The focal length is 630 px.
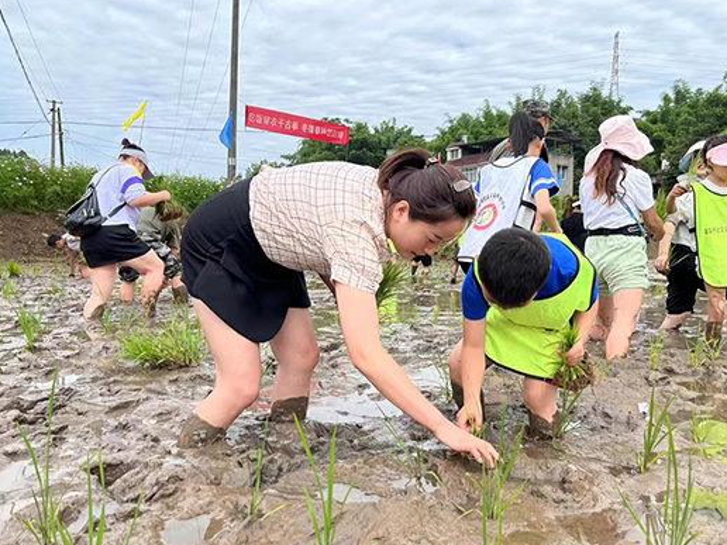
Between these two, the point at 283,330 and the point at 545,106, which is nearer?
the point at 283,330

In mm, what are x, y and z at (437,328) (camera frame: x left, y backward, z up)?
(-662, -5611, -504)

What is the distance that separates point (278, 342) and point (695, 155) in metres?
4.13

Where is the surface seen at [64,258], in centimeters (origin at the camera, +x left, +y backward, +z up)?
(756, -1608, 35)

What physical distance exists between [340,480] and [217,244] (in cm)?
104

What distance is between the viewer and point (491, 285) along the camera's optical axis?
2202 millimetres

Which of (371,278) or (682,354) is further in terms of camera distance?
(682,354)

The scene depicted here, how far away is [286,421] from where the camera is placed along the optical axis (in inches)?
113

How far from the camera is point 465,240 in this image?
371cm

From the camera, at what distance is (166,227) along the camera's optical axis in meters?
7.31

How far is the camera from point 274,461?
2.42 metres

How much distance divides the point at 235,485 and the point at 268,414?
848 mm

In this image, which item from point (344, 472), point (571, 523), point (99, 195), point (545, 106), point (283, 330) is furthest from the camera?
point (99, 195)

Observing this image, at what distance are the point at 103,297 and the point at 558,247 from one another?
422cm

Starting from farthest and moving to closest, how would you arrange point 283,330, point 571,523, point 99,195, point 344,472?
point 99,195 > point 283,330 > point 344,472 > point 571,523

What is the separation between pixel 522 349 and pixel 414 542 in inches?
45.5

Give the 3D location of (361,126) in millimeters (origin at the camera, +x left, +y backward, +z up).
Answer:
(170, -54515, 12596)

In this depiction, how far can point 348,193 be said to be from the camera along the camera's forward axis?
2121 millimetres

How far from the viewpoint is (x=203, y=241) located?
8.43 ft

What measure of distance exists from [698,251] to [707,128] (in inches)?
1265

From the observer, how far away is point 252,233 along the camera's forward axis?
2468mm

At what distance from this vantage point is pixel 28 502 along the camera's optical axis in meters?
2.12
